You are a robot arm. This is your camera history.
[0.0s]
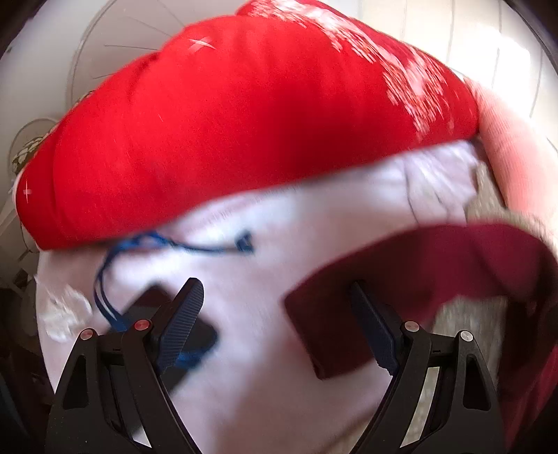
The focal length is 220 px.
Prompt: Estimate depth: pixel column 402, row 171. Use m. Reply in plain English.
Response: From where the picture was taken, pixel column 402, row 171 is about 0.242 metres away.

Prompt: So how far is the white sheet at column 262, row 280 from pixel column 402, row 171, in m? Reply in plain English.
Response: The Euclidean distance from the white sheet at column 262, row 280 to pixel column 402, row 171 measures 0.227 metres.

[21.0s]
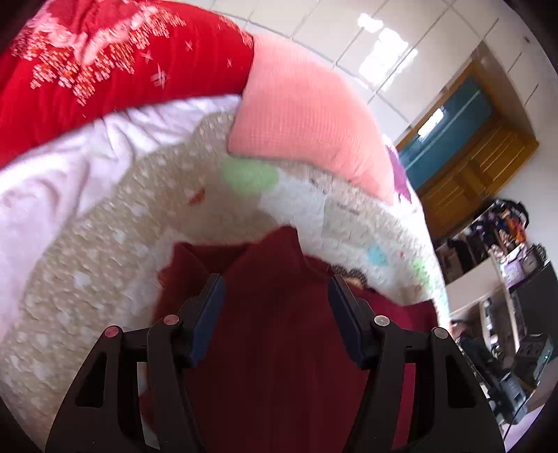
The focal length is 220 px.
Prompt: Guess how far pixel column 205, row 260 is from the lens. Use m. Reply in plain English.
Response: From the lens, pixel column 205, row 260 is about 0.182 metres away.

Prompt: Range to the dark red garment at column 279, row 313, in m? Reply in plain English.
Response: Seen from the camera, the dark red garment at column 279, row 313 lies at a depth of 0.186 metres.

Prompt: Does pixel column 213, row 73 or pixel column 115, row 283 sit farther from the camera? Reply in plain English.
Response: In terms of distance to the camera, between pixel column 213, row 73 and pixel column 115, row 283 the larger belongs to pixel column 213, row 73.

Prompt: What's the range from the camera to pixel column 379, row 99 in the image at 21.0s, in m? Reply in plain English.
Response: Looking through the camera, pixel column 379, row 99 in the image at 21.0s is about 1.474 metres away.

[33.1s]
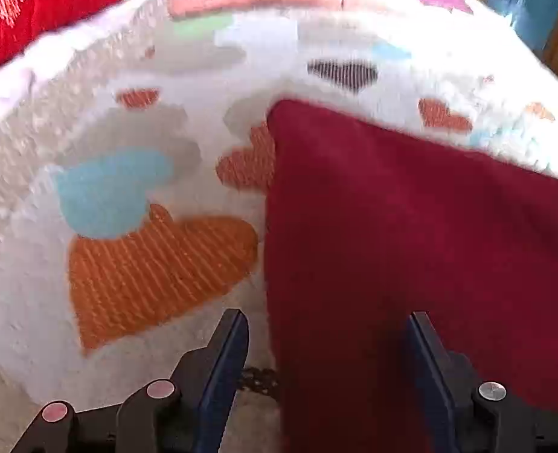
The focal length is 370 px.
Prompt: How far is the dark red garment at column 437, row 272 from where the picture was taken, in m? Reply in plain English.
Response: The estimated depth of the dark red garment at column 437, row 272 from the camera is 0.138 metres.

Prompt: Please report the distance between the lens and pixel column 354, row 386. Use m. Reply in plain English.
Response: By my estimate, pixel column 354, row 386 is 0.113 metres from the camera.

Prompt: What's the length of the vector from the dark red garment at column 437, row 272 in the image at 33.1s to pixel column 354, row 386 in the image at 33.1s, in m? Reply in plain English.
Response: Between the dark red garment at column 437, row 272 in the image at 33.1s and pixel column 354, row 386 in the image at 33.1s, the distance is 0.058 metres.

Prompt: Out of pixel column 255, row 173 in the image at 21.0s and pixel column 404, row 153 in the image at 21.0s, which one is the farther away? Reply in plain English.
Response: Seen from the camera, of pixel column 255, row 173 in the image at 21.0s and pixel column 404, row 153 in the image at 21.0s the further one is pixel column 404, row 153 in the image at 21.0s.

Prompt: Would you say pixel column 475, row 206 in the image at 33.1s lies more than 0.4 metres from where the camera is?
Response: No

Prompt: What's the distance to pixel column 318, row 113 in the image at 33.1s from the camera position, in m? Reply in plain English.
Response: Pixel column 318, row 113 in the image at 33.1s is at a depth of 0.199 metres.

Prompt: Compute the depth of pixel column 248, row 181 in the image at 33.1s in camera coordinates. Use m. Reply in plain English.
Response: The estimated depth of pixel column 248, row 181 in the image at 33.1s from the camera is 0.249 metres.

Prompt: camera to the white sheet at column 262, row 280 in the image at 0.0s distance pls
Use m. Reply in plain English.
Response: Seen from the camera, the white sheet at column 262, row 280 in the image at 0.0s lies at a depth of 0.160 metres.

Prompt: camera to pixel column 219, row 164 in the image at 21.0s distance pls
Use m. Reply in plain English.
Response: The depth at pixel column 219, row 164 in the image at 21.0s is 0.287 metres.

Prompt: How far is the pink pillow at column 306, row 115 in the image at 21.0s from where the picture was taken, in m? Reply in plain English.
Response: The range from the camera to the pink pillow at column 306, row 115 in the image at 21.0s is 0.310 metres.

